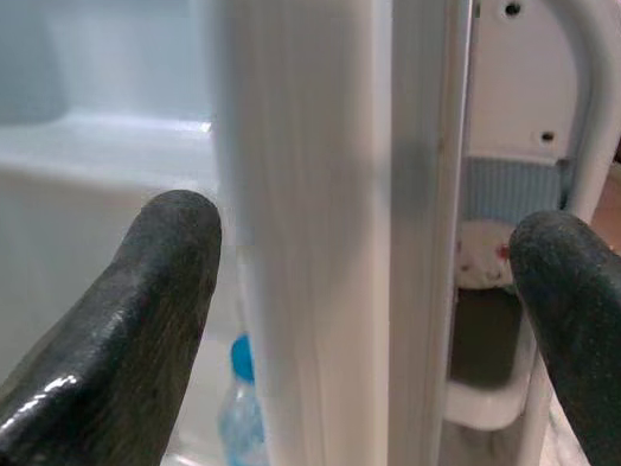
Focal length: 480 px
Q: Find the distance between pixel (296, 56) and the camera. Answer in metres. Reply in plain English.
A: Measured from the camera, pixel (296, 56) is 0.160 metres away.
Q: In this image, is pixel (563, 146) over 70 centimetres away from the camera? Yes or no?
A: No
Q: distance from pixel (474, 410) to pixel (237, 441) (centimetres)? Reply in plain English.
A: Straight-line distance, pixel (474, 410) to pixel (237, 441): 22.9 centimetres.
